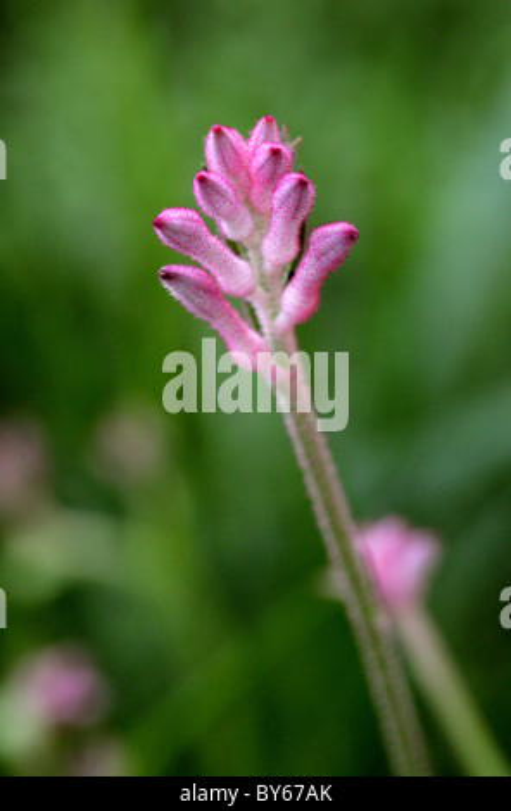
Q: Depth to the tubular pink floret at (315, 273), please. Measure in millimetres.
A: 332 millimeters.
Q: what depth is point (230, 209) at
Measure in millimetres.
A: 331 millimeters.
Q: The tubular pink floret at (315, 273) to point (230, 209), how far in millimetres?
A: 23 millimeters.
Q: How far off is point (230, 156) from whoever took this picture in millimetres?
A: 339 millimeters.
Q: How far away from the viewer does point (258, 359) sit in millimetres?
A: 340 millimeters.
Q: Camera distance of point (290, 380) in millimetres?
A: 334 millimeters.
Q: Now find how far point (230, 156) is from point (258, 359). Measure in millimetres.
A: 45 millimeters.
